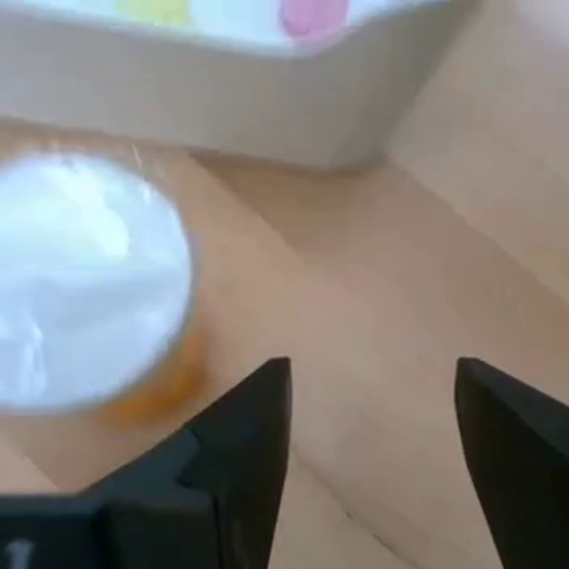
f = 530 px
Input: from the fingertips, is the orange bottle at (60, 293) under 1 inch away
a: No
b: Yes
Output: a
